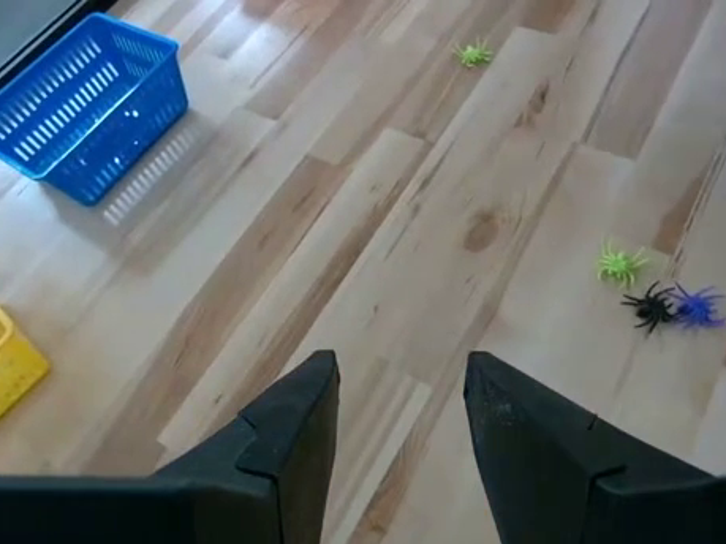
Vector, fingertips to the purple spider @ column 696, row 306, camera axes x right, y down, z forward, millimetres.
Answer: 187, -9, 189
